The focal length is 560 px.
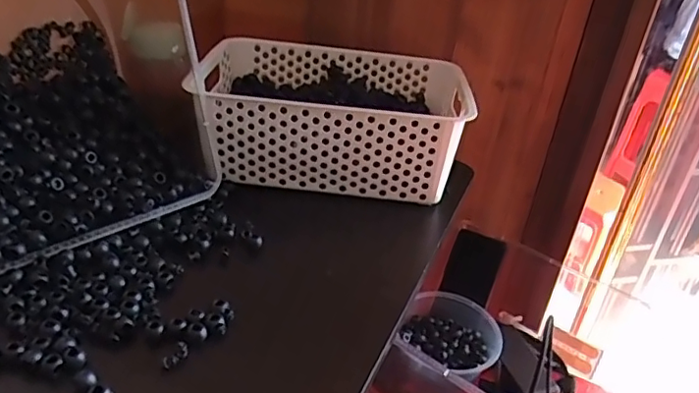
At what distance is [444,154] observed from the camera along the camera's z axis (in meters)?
0.592

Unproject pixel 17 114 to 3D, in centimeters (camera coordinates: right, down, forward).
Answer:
(-31.1, -7.7, 52.3)

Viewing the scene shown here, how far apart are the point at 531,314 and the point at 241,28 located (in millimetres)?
719

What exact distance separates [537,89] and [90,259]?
59.8 centimetres

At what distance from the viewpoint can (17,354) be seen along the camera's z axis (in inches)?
15.49

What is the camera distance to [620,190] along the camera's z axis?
5.428ft

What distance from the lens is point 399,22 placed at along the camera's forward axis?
75.6 centimetres

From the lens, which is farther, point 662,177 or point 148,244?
point 662,177

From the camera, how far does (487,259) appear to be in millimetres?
851

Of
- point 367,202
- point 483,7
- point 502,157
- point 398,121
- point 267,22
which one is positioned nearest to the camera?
point 398,121

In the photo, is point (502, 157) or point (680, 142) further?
point (502, 157)

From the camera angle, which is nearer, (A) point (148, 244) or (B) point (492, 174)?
(A) point (148, 244)

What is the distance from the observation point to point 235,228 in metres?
0.547

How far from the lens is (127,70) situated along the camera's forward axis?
657 mm

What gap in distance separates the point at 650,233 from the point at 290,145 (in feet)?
1.889

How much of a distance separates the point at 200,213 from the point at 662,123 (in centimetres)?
59.4

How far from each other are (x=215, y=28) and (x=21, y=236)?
0.725m

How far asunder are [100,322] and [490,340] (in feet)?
1.710

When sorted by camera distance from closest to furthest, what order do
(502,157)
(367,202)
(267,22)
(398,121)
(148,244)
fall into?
(148,244), (398,121), (367,202), (502,157), (267,22)

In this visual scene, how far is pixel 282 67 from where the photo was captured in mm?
733

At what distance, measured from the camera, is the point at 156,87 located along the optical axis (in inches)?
26.40

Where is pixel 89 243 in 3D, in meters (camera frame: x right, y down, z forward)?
(-0.225, 0.040, 0.484)

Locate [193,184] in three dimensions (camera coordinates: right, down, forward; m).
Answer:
(-0.159, -0.013, 0.573)
